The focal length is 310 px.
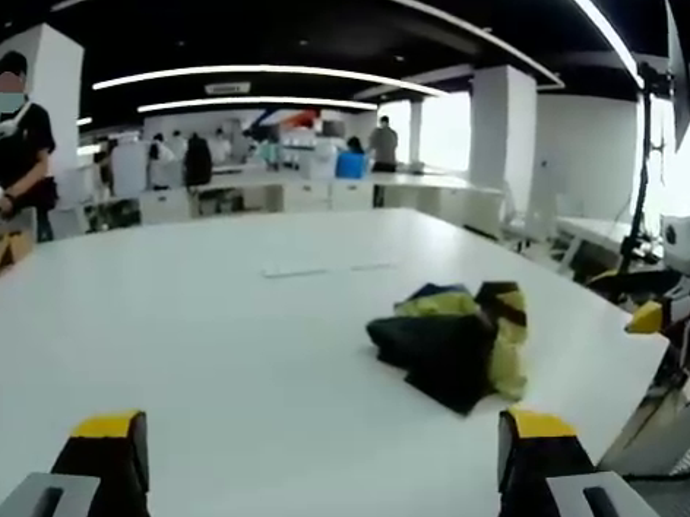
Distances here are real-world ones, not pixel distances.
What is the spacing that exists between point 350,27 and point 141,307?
409.6 cm

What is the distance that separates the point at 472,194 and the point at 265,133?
4295 millimetres

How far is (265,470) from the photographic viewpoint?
207 millimetres

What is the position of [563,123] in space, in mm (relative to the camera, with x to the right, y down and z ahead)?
(3510, -2218, 3691)

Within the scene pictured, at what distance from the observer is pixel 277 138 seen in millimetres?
5695

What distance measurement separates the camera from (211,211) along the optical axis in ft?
14.604

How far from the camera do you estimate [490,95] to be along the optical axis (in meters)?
3.774

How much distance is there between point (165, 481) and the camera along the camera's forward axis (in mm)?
175

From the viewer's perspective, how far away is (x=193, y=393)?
0.284 m

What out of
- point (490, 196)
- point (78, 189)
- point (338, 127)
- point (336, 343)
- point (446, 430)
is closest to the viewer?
point (446, 430)

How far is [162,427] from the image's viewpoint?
23.1cm

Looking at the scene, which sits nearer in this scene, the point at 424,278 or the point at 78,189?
the point at 424,278

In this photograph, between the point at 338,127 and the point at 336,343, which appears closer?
the point at 336,343

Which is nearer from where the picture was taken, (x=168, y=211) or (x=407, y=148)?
(x=168, y=211)

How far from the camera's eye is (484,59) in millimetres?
3570

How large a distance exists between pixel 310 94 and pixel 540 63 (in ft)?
15.248

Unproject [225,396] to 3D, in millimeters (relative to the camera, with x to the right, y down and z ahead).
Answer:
(-125, 145, 288)

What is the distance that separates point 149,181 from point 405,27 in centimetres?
338.9

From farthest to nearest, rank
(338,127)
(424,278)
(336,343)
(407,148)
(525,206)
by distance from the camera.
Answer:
(407,148) → (338,127) → (525,206) → (424,278) → (336,343)

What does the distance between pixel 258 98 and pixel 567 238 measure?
6024 mm

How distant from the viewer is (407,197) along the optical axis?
11.479 feet

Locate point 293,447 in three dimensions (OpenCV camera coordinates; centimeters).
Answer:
(-4.4, 16.7, 23.6)

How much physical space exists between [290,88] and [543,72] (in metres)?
4.847
